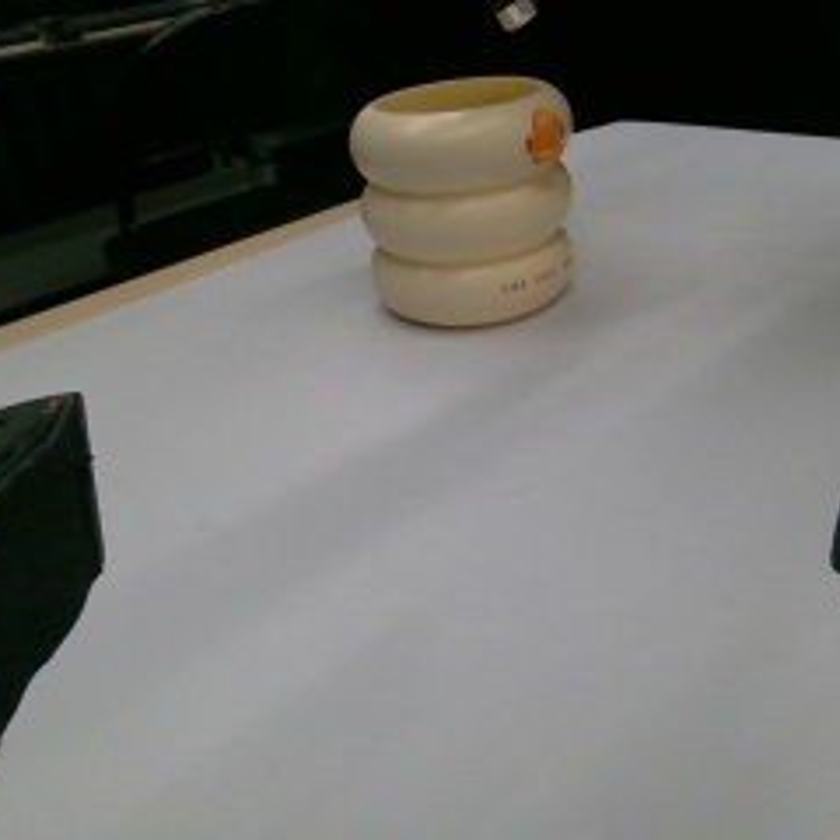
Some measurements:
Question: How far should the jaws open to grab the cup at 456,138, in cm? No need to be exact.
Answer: 10 cm.

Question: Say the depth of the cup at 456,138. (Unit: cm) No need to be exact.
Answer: 32 cm.

